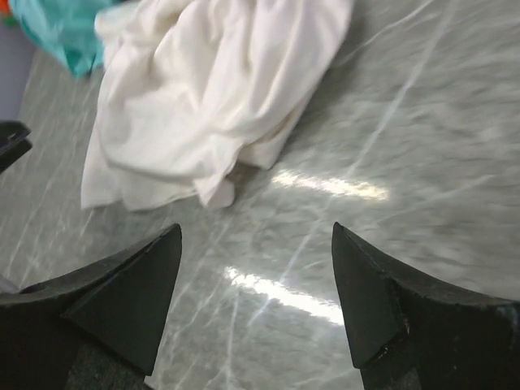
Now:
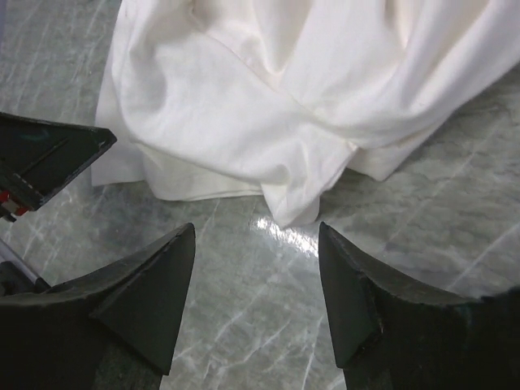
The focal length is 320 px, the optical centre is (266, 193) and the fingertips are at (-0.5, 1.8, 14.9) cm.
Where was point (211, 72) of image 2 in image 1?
[159, 113]
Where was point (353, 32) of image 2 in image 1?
[229, 77]
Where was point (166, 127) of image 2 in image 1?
[132, 150]
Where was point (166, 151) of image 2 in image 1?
[131, 167]
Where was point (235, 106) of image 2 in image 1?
[174, 131]
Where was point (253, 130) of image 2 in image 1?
[184, 144]
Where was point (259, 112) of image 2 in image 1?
[187, 132]
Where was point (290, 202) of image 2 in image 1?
[208, 186]
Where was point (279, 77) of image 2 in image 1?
[200, 112]
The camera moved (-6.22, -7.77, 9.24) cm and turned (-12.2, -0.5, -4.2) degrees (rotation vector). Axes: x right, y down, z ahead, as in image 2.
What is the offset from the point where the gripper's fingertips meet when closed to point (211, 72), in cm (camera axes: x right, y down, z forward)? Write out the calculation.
In image 1: (159, 113)
Lens distortion: small
Without the rotation = (159, 113) rotated by (12.2, 0.5, 4.2) degrees = (163, 27)
Shift in x = 163 − 211 = -48 px
Pixels from centre = 163 − 266 = -103 px
Depth = (focal length × move right − pixels from centre × move ahead) ÷ shift = (320 × (-6.22) − (-103) × 9.24) ÷ (-48) = (-1990.4 − (-951.72)) ÷ (-48) = -1038.68 ÷ (-48) = 21.6 cm
Right of the camera = (x − centre x) × depth ÷ focal length = (211 − 266) × 21.6 ÷ 320 = -3.7 cm
Down from the camera = (y − centre y) × depth ÷ focal length = (72 − 193) × 21.6 ÷ 320 = -8.2 cm
Offset = (right, down, depth) − fingertips = (-3.7, -8.2, 21.6) − (-0.5, 1.8, 14.9) = (-3.2, -10.0, 6.7) cm
Between the fingers? no
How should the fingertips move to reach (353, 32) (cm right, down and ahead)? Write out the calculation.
In image 1: (229, 77)
Lens distortion: small
Without the rotation = (229, 77) rotated by (12.2, 0.5, 4.2) degrees = (240, -10)
Shift in x = 240 − 353 = -113 px
Pixels from centre = 240 − 266 = -26 px
Depth = (focal length × move right − pixels from centre × move ahead) ÷ shift = (320 × (-6.22) − (-26) × 9.24) ÷ (-113) = (-1990.4 − (-240.24)) ÷ (-113) = -1750.16 ÷ (-113) = 15.5 cm
Right of the camera = (x − centre x) × depth ÷ focal length = (353 − 266) × 15.5 ÷ 320 = 4.2 cm
Down from the camera = (y − centre y) × depth ÷ focal length = (32 − 193) × 15.5 ÷ 320 = -7.8 cm
Offset = (right, down, depth) − fingertips = (4.2, -7.8, 15.5) − (-0.5, 1.8, 14.9) = (4.7, -9.6, 0.6) cm
Between the fingers? no
